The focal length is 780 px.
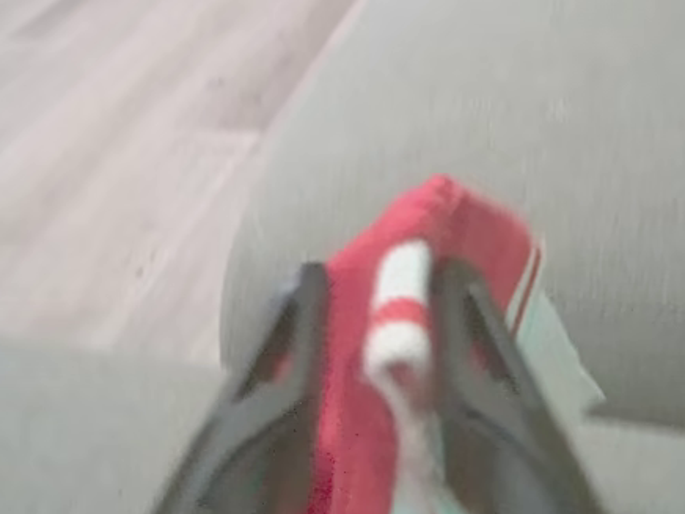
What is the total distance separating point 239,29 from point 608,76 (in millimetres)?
1142

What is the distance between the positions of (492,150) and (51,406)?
0.267m

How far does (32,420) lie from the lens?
12.66 inches

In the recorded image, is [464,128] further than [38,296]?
No

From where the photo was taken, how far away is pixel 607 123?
1.437 feet

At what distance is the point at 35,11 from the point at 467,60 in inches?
58.84

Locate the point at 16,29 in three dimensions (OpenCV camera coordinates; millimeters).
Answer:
(-702, -492, 1666)

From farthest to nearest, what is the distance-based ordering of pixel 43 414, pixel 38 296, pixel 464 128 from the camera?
1. pixel 38 296
2. pixel 464 128
3. pixel 43 414

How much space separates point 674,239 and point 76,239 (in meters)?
0.850

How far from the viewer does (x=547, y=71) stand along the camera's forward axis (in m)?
0.486

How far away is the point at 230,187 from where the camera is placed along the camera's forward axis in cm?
107.9

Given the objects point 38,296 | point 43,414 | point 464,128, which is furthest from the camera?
point 38,296

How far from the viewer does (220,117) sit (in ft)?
4.076

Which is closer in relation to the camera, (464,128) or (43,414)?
(43,414)

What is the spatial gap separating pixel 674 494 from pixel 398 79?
0.338m

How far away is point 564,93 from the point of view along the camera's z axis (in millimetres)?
464

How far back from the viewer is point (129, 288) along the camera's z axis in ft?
3.142

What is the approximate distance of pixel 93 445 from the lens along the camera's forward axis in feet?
1.004

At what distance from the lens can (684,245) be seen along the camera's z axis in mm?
379

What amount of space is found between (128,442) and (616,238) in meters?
0.251

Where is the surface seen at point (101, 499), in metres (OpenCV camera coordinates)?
(-0.086, 0.086, 0.282)

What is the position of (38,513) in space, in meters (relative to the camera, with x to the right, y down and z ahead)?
(-0.108, 0.091, 0.281)
